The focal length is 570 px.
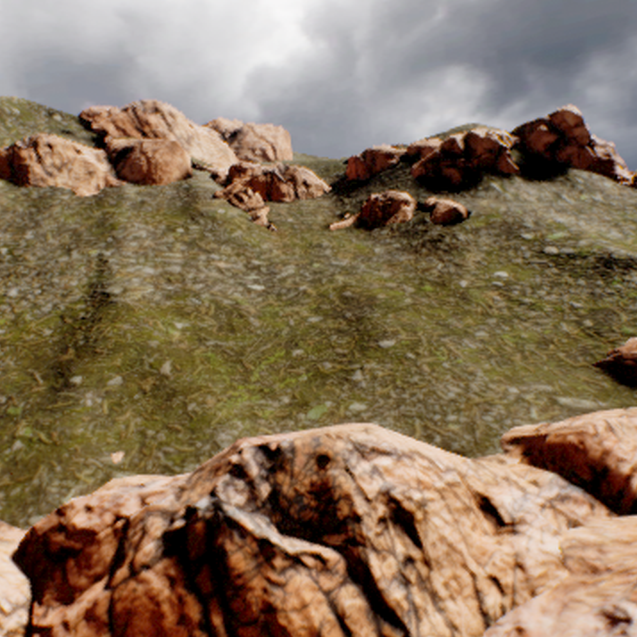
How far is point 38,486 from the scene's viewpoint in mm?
28994

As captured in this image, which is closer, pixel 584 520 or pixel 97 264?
pixel 584 520

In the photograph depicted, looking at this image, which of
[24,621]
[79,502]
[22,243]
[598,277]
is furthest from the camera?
[22,243]

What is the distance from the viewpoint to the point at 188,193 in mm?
66192

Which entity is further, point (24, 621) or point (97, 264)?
point (97, 264)

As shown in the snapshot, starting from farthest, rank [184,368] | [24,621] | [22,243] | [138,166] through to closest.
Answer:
[138,166] > [22,243] > [184,368] > [24,621]

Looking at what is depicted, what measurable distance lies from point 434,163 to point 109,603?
187ft

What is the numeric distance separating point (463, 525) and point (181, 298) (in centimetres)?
3108

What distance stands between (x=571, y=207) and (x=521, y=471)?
4068cm

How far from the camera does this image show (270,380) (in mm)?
37256

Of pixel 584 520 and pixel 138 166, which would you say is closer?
pixel 584 520

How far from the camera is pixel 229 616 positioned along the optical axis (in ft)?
59.5

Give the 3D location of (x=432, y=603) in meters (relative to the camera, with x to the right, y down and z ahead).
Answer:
(3.74, 9.46, 19.47)

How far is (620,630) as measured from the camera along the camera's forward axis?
1713 centimetres

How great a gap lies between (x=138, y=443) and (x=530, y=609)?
21.2 metres

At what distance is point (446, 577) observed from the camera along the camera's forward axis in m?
20.2

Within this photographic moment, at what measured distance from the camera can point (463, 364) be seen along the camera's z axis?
120 feet

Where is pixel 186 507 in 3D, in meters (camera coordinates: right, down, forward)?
(-4.90, 6.93, 20.97)

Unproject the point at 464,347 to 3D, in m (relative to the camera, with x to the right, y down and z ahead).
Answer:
(9.65, 1.85, 38.70)

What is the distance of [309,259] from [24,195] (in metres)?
35.4

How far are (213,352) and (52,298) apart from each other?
1660 cm

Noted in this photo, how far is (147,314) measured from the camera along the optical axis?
4320 centimetres

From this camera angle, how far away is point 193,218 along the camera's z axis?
198 feet
